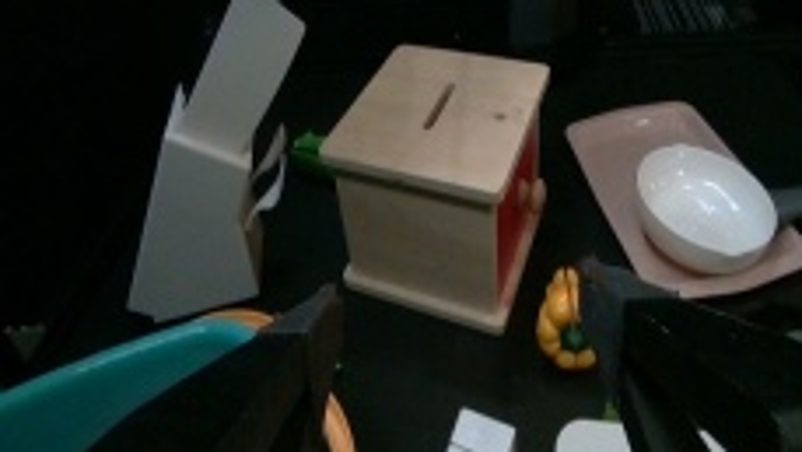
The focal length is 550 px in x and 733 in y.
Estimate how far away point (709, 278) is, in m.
0.399
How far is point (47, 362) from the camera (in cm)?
41.6
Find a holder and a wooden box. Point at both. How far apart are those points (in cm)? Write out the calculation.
Holder: at (201, 229), depth ≈ 39.2 cm
Wooden box: at (439, 180), depth ≈ 35.2 cm
Offset in the image plane ≈ 17.3 cm
Depth offset = 39.2 − 35.2 = 4.0 cm
Total distance = √(offset in the image plane² + depth offset²) = √(17.3² + 4.0²) = 17.8 cm
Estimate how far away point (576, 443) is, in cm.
31.0
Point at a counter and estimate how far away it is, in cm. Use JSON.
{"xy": [590, 78], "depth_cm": 61.1}
